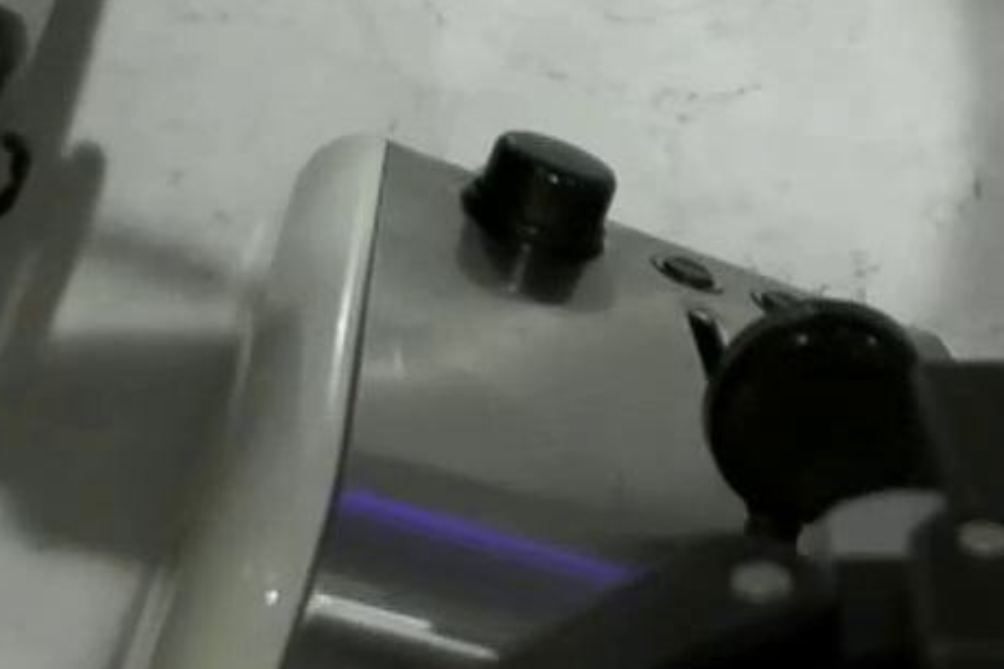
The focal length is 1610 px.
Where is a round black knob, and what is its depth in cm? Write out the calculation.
Location: (543, 191)
Endpoints: (480, 173), (605, 215)
Apparent span = sqrt((605 - 480)^2 + (215 - 173)^2) = 132 px
Actual span: about 2.5 cm
Depth = focal length * actual span / apparent span = 1610 * 2.5 / 132 = 30.5 cm
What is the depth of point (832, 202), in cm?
37.3
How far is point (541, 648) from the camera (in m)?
0.112
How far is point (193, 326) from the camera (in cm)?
36.3
